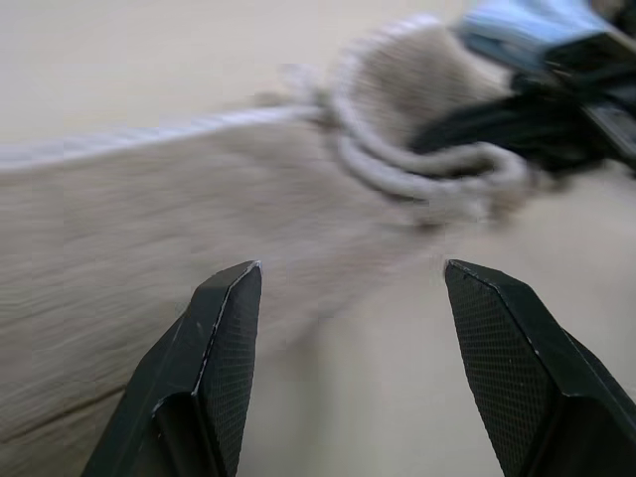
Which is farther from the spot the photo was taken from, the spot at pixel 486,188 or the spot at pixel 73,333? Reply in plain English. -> For the spot at pixel 486,188 versus the spot at pixel 73,333, the deeper object is the spot at pixel 486,188.
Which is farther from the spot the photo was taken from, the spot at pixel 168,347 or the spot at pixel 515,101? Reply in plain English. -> For the spot at pixel 168,347 versus the spot at pixel 515,101, the deeper object is the spot at pixel 515,101.
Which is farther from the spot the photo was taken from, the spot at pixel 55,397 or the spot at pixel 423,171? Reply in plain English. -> For the spot at pixel 55,397 versus the spot at pixel 423,171, the deeper object is the spot at pixel 423,171.
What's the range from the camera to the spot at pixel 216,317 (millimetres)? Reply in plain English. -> The camera is separated from the spot at pixel 216,317 by 69 millimetres.
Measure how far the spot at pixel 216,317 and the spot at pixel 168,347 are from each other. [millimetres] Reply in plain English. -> The vector from the spot at pixel 216,317 to the spot at pixel 168,347 has a length of 9 millimetres.
